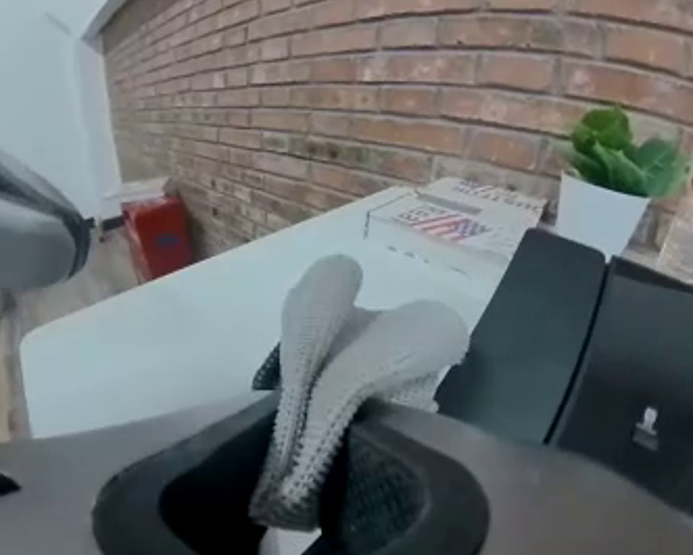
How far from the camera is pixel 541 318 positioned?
0.137 m

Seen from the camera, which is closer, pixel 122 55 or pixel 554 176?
pixel 554 176

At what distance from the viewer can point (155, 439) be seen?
0.065 m

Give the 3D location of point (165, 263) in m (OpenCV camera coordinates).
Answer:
(-0.735, -0.042, 1.160)

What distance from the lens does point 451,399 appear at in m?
0.128

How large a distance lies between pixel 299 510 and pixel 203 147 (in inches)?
46.11

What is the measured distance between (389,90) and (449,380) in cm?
55.4

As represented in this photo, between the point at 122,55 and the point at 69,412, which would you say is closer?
the point at 69,412

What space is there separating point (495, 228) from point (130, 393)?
370mm

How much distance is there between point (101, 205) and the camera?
6.349 feet

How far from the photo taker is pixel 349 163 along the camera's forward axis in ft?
2.128

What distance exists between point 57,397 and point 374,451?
0.213 m

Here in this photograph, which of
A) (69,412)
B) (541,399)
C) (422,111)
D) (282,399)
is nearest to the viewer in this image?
(282,399)

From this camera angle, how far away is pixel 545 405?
4.53 inches

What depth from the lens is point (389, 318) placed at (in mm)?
115

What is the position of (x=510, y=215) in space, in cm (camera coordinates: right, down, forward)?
(20.6, -7.2, 37.5)

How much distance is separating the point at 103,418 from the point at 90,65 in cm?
254.7

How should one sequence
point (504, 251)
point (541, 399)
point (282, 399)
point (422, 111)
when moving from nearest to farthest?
1. point (282, 399)
2. point (541, 399)
3. point (504, 251)
4. point (422, 111)

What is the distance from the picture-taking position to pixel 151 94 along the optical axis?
1133 millimetres

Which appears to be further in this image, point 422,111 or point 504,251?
point 422,111

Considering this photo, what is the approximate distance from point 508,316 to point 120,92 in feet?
7.291

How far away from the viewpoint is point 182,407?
173 mm

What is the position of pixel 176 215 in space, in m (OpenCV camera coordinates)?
(-0.664, -0.232, 1.104)
